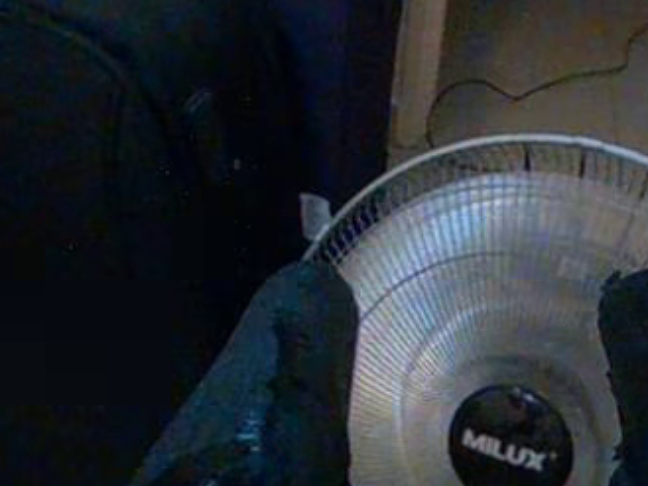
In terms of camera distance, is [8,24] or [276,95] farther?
[276,95]

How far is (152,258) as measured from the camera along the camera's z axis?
58.6 cm

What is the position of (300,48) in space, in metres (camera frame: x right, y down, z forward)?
(-0.020, -0.176, 0.728)

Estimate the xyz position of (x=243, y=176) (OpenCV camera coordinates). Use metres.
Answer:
(-0.063, -0.053, 0.651)

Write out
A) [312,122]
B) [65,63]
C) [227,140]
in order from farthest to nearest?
[312,122] > [227,140] > [65,63]

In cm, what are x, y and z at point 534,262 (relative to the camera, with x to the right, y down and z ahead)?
(15.7, 1.5, 58.1)

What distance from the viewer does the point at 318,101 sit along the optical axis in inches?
29.81

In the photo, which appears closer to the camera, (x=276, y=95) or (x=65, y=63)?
(x=65, y=63)

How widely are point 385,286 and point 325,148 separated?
0.668ft

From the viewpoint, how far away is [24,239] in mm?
600

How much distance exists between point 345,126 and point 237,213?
0.185 metres

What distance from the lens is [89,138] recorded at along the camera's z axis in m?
0.543

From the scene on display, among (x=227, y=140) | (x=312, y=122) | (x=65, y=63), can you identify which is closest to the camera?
(x=65, y=63)

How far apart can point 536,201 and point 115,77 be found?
0.983ft

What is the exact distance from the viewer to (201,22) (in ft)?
1.935

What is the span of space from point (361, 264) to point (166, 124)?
0.613ft

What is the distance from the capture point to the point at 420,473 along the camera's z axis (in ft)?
2.051

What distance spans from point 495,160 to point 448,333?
0.138m

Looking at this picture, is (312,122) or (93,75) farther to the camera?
(312,122)

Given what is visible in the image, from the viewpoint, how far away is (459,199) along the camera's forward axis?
59.8 cm

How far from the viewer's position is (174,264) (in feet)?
1.948

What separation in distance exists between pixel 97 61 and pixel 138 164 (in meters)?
0.070

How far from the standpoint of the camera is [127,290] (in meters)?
0.600
